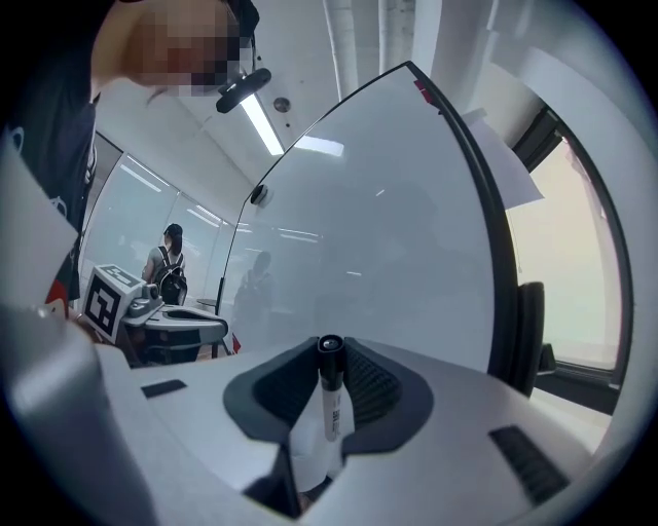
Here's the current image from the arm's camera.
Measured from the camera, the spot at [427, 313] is one hundred twenty-six millimetres away.
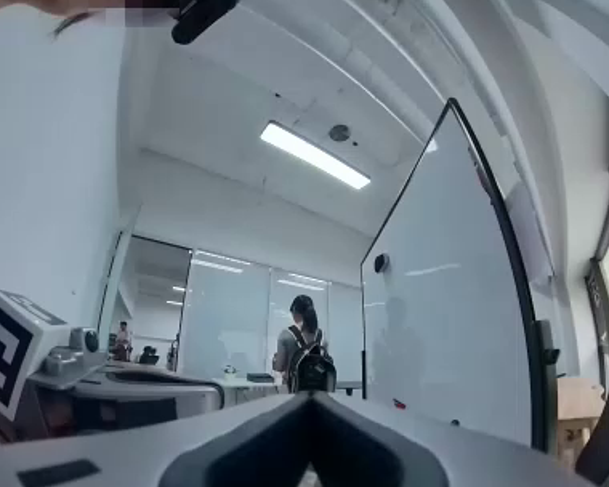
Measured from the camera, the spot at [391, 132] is two thousand five hundred eighty-four millimetres away.
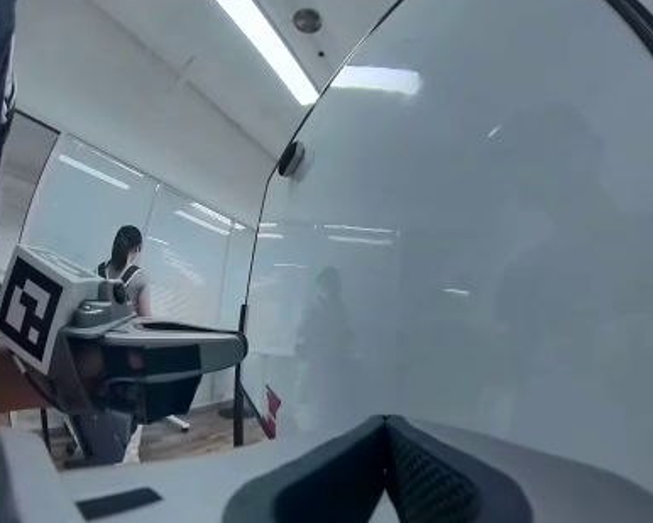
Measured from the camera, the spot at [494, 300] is one hundred thirty-five millimetres away.
